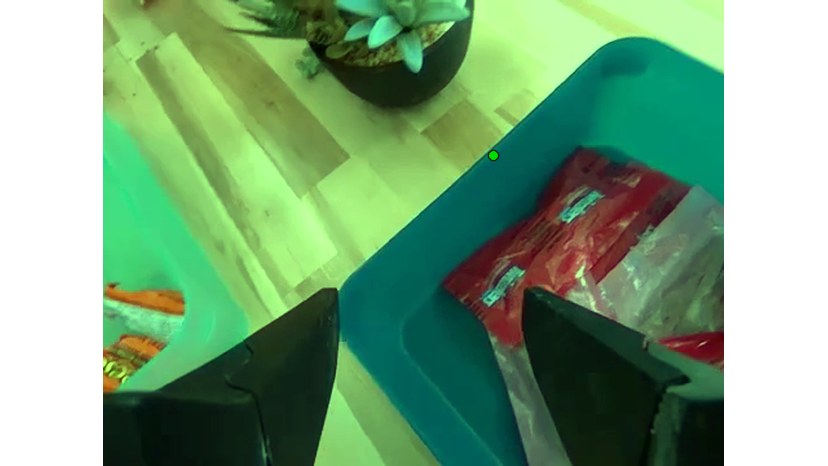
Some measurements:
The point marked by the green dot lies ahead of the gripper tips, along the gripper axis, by 8.6 cm.
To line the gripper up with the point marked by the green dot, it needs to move 3.0 cm to the right.
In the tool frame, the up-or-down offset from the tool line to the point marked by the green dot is 2.3 cm up.
